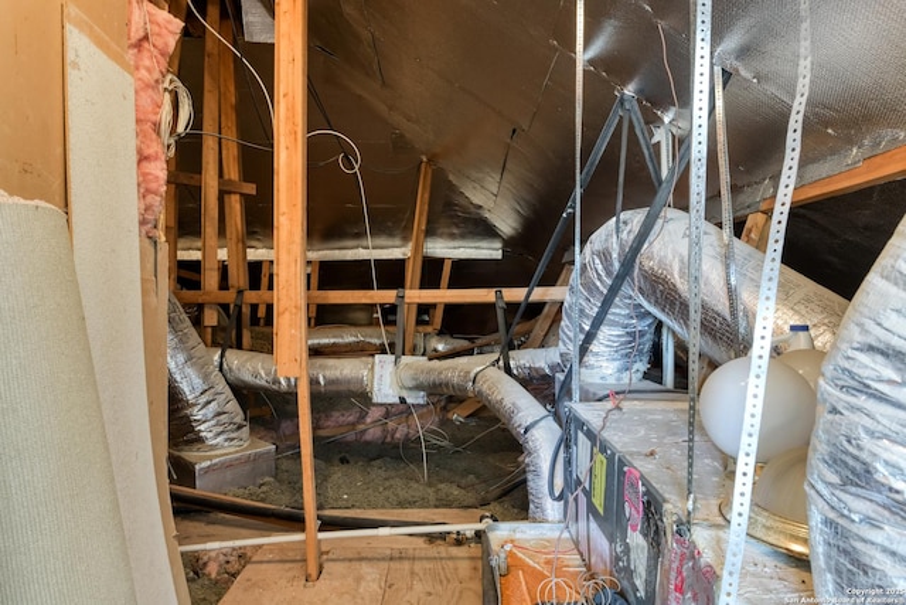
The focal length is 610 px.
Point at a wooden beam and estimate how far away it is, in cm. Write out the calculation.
Location: (381, 296)
Opposite edges: (177, 296), (565, 293)
Apparent span = sqrt((565 - 177)**2 + (296 - 293)**2) = 388 px
True span ~ 203.5 cm
Depth = focal length * true span / apparent span = 610 * 203.5 / 388 = 319.9 cm
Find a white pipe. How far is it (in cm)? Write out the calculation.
Location: (339, 536)
Opposite edges: (180, 547), (489, 522)
Apparent span = sqrt((489 - 180)**2 + (547 - 522)**2) = 310 px
True span ~ 116.1 cm
Depth = focal length * true span / apparent span = 610 * 116.1 / 310 = 228.5 cm
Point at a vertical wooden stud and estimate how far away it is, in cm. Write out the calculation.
Location: (234, 174)
Opposite edges: (225, 16), (245, 345)
Apparent span = sqrt((245 - 225)**2 + (345 - 16)**2) = 330 px
True span ~ 195.8 cm
Depth = focal length * true span / apparent span = 610 * 195.8 / 330 = 361.9 cm
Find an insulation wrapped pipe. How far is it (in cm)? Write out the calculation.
Location: (439, 383)
Opposite edges: (210, 352), (555, 422)
Apparent span = sqrt((555 - 210)**2 + (422 - 352)**2) = 352 px
True span ~ 173.2 cm
Depth = focal length * true span / apparent span = 610 * 173.2 / 352 = 300.1 cm
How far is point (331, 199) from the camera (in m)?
4.676
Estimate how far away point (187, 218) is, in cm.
484.1
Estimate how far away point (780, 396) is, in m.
1.131
